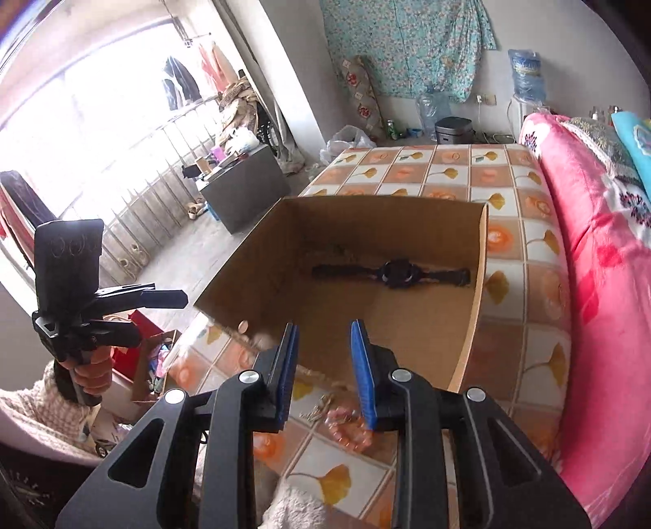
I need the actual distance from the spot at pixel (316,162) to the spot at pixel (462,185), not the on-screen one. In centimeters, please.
169.2 centimeters
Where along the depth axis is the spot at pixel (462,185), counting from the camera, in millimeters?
431 millimeters
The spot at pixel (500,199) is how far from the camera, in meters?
0.361 meters
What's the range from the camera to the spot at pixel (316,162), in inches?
76.0 inches
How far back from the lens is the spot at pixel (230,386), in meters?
0.069 meters
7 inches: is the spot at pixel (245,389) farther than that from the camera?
no
